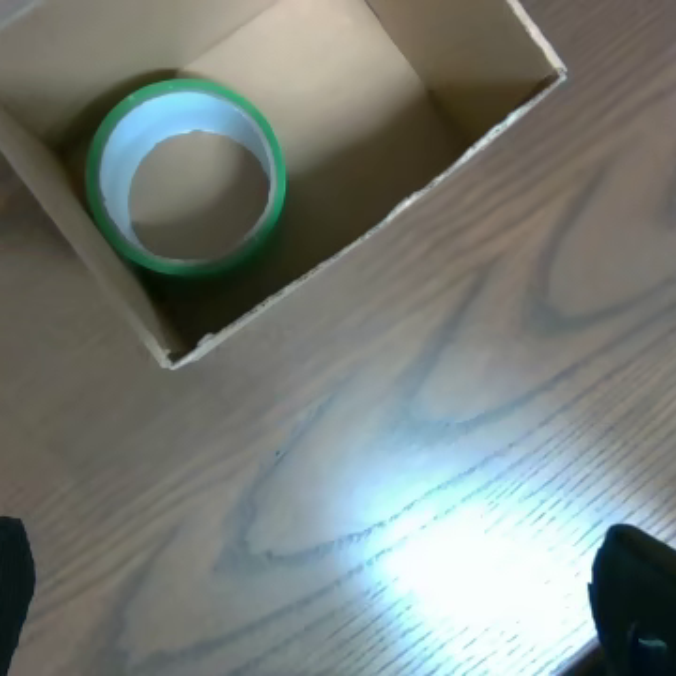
[request] If this photo were printed on thin paper and viewed from the front, which side would the green tape roll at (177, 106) be on, right or left?
[reply] Left
[request] If this photo were rotated 90 degrees clockwise, would the green tape roll end up nearer the bottom or top?
[reply] Top
